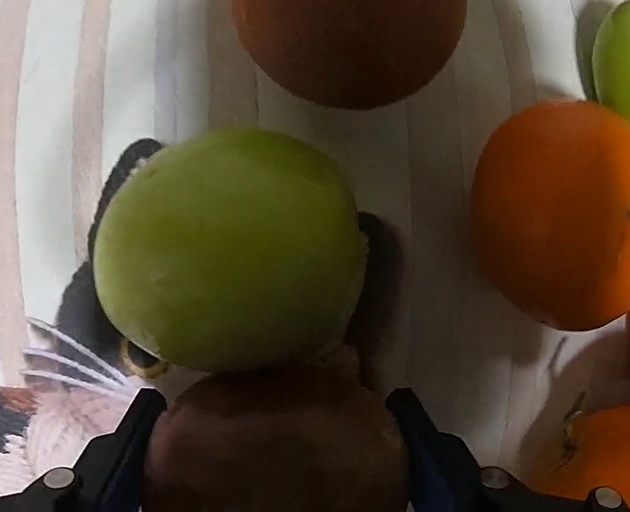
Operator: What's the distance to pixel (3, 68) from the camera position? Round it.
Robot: I'd say 0.09 meters.
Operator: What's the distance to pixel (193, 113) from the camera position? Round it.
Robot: I'd say 0.10 meters.
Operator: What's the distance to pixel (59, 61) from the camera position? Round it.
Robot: I'd say 0.09 meters.
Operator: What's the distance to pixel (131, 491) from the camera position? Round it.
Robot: I'd say 0.07 meters.
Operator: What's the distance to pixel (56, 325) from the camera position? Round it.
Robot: I'd say 0.10 meters.
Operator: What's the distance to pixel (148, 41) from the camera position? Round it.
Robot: I'd say 0.10 meters.
